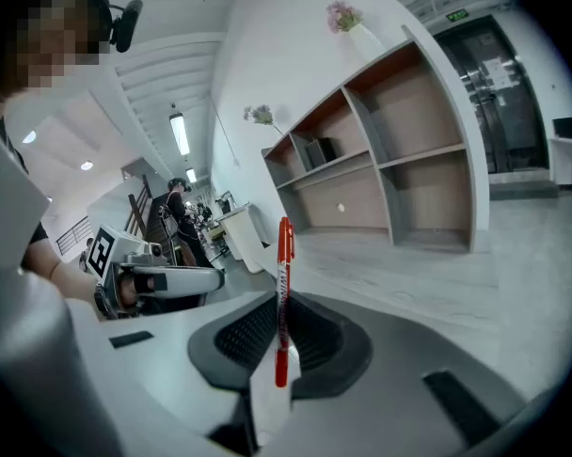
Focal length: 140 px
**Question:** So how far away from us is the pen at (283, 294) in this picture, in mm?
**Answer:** about 94mm

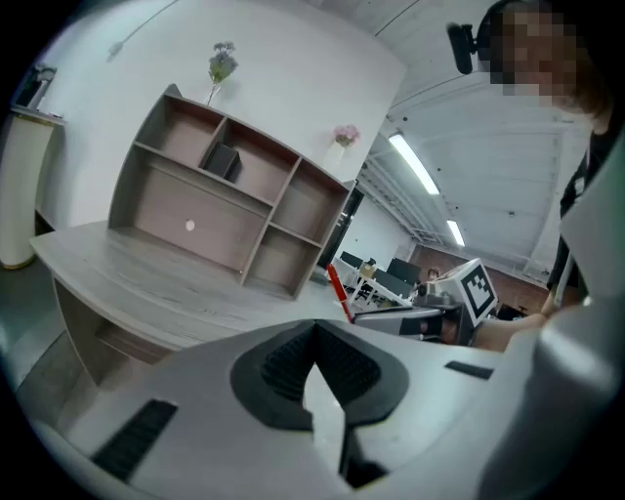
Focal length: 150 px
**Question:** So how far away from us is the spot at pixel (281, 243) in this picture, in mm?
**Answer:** about 484mm

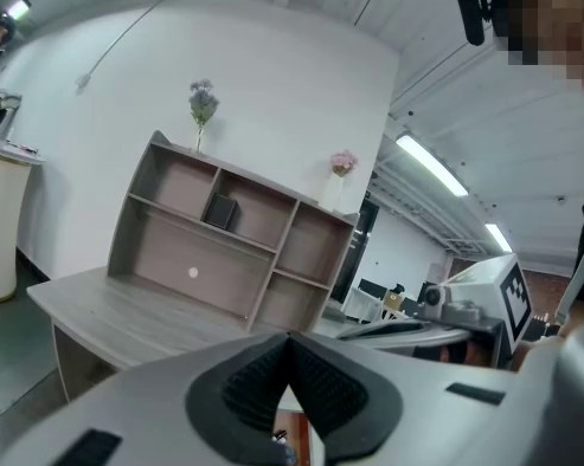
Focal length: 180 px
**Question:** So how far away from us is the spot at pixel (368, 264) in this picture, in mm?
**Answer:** about 2948mm

